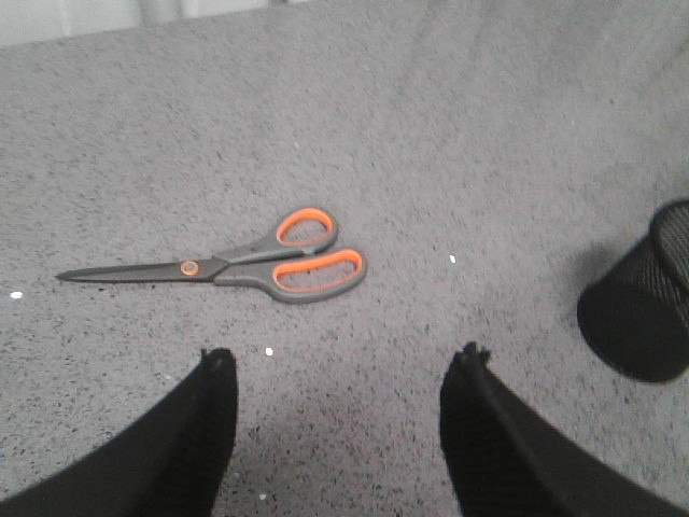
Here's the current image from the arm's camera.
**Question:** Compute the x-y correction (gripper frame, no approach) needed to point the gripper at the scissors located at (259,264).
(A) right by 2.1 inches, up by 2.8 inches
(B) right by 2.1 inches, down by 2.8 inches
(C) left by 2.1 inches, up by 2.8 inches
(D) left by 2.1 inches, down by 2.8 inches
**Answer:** (D) left by 2.1 inches, down by 2.8 inches

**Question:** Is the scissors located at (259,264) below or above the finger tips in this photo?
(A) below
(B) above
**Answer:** (B) above

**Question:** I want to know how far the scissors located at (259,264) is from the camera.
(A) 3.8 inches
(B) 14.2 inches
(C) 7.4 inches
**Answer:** (B) 14.2 inches

